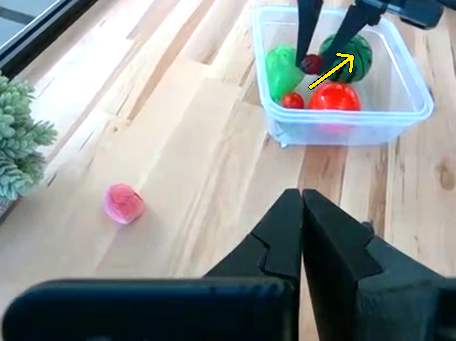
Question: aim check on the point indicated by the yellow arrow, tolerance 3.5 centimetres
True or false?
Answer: false

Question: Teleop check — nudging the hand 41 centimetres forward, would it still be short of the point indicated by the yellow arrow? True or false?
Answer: false

